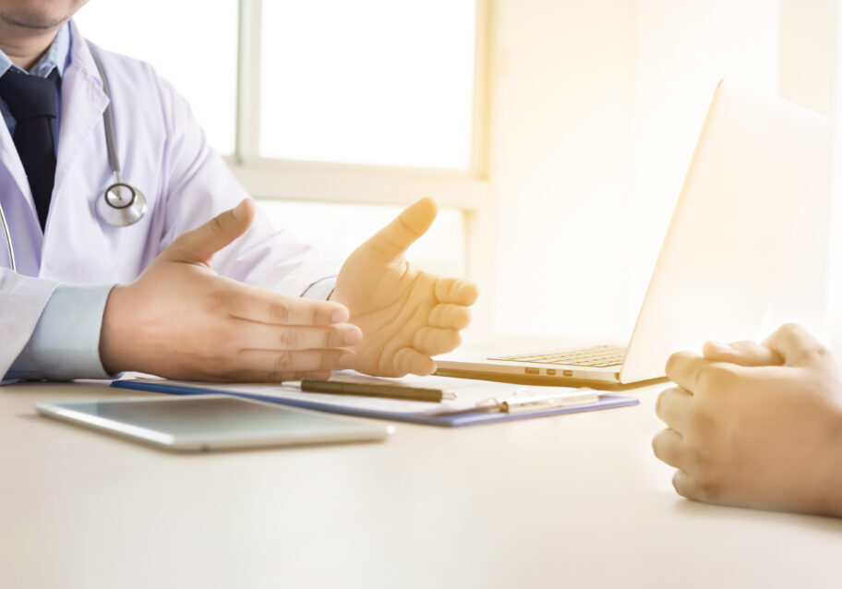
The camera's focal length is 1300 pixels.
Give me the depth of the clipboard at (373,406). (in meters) 0.734 meters
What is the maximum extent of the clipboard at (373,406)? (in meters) 0.300 meters
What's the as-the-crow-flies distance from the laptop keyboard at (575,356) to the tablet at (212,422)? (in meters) 0.432 meters
